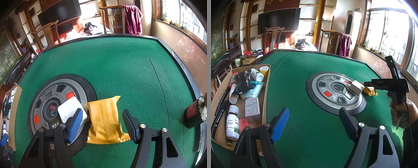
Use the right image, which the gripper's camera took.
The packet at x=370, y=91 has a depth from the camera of 0.247 meters.
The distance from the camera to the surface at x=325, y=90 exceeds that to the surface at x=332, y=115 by 0.067 meters.
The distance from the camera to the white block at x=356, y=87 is 0.256 meters.
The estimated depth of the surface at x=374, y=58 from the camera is 1.139 meters.
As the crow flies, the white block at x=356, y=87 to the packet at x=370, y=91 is 0.067 meters.
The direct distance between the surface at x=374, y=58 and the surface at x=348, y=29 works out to 0.872 meters.
